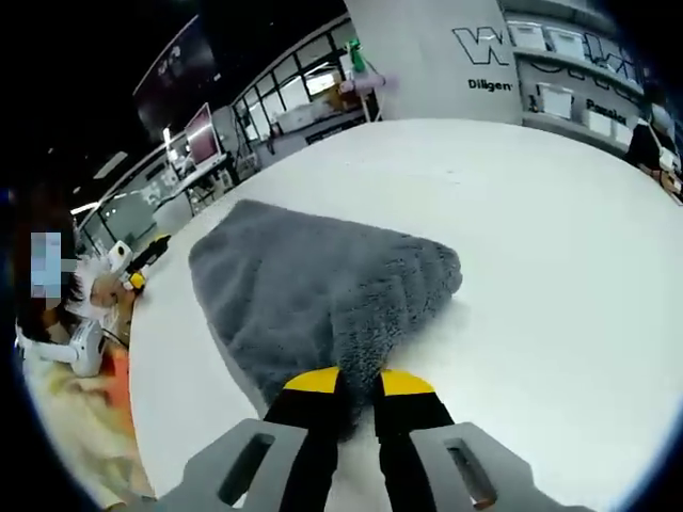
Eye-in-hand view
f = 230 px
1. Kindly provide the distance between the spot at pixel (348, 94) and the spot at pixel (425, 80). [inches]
Roughly 37.4 in.
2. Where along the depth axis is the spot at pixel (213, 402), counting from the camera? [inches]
Maybe 5.6 in.
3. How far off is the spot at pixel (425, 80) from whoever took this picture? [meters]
It's roughly 1.783 m from the lens.
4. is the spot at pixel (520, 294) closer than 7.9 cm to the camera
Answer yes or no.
no
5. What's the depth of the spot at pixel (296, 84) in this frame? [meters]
That's 3.505 m.
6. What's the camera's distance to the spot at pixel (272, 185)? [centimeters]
About 55.1 cm.
